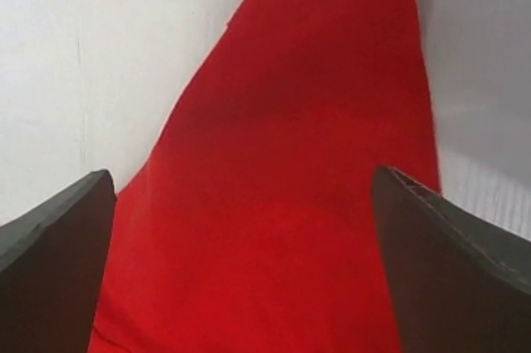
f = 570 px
how far from the red cloth located at (247, 339) are the gripper tips right now
Answer in centimeters. Roughly is fine.
Answer: 10
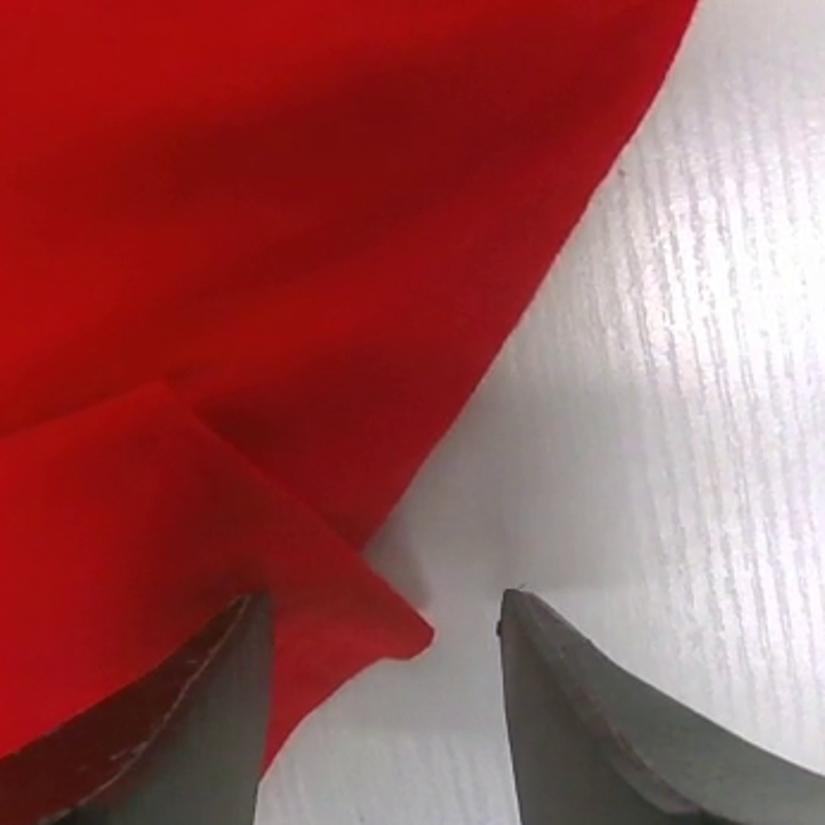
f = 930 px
how far from the red cloth located at (79, 265) are the gripper tips right now
Answer in centimeters. Roughly is fine.
Answer: 7
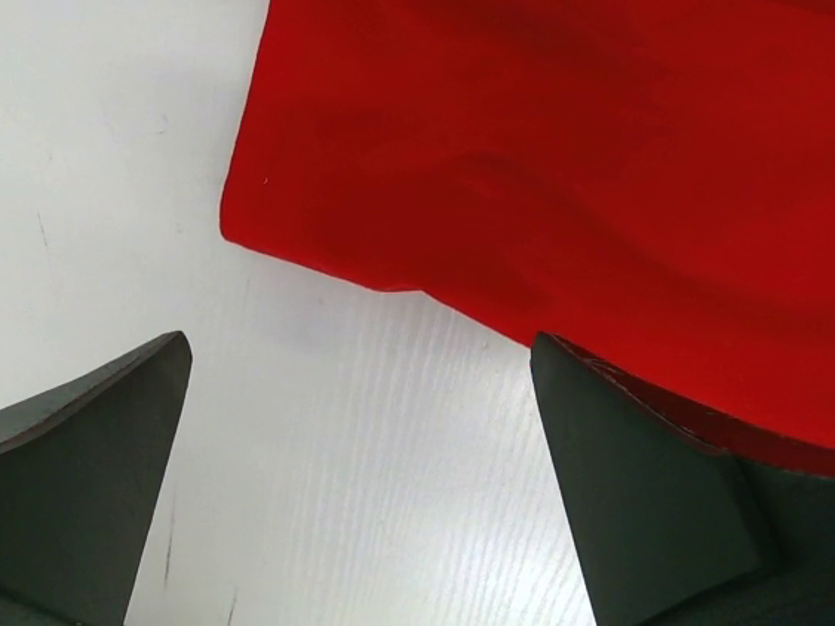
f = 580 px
how far from the red cloth located at (556, 122) are the gripper tips right now
Answer in centimeters. Roughly is fine.
Answer: 10
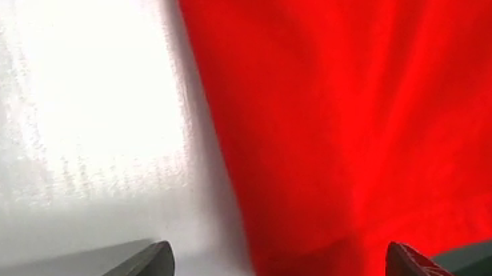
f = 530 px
how far from the red cloth located at (368, 7) are the gripper tips right now
Answer in centimeters. Roughly is fine.
Answer: 8
